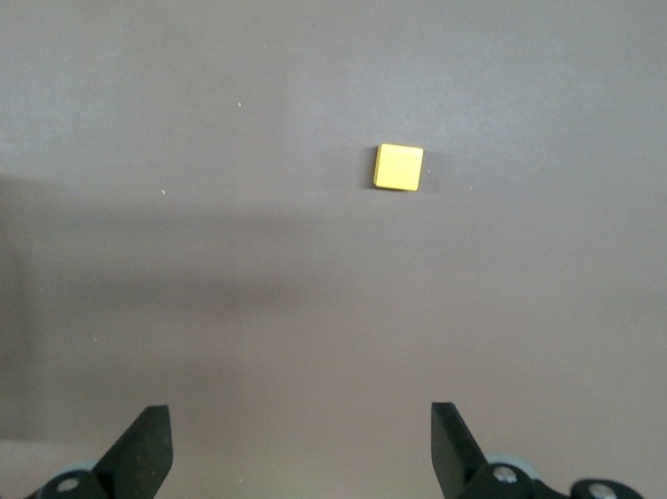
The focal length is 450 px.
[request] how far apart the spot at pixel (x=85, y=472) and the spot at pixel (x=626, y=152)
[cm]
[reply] 64.3cm
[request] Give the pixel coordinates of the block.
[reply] (x=399, y=165)
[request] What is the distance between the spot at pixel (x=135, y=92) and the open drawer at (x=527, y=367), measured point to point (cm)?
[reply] No open drawer in view
